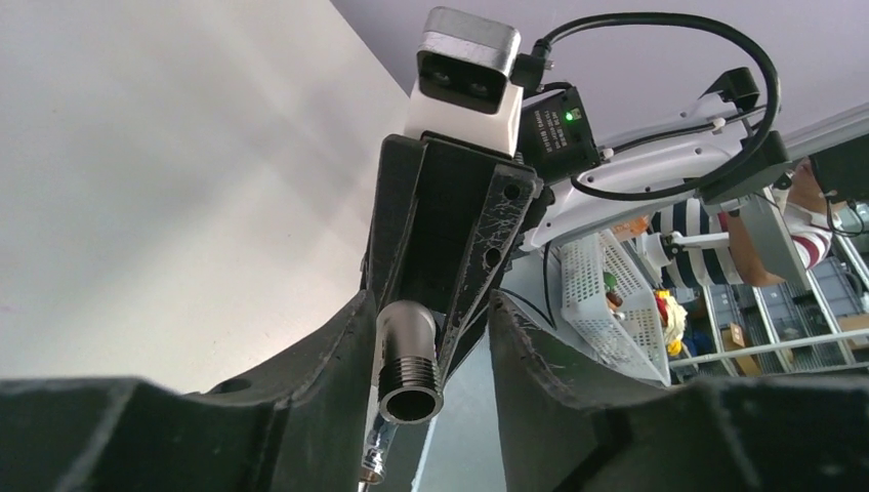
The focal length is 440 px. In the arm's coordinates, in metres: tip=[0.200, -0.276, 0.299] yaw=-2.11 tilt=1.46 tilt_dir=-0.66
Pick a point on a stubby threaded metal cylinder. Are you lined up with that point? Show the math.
Stubby threaded metal cylinder: at (408, 383)
Going straight down, the gripper lands at: (146, 411)
Error right in the image ≈ -0.010 m (measured parallel to the ground, though from here the point appears right of the landing spot)
Error up in the image ≈ -0.030 m (measured parallel to the ground, though from here the point appears above the landing spot)
Image right, in the arm's axes = (cos(yaw), sin(yaw)) = (cos(-2.11), sin(-2.11)) = (-0.513, -0.858)
Image up, in the arm's axes = (-sin(yaw), cos(yaw)) = (0.858, -0.513)
Move = error right * image right + error up * image up = -0.010 * (-0.513, -0.858) + (-0.030) * (0.858, -0.513) = (-0.021, 0.024) m
Target = tip + move = (0.200, -0.276) + (-0.021, 0.024) = (0.179, -0.252) m
Distance to move = sqrt((-0.021)^2 + 0.024^2) = 0.032 m
Lined up (within 0.02 m)? 0.032 >= 0.02, so no
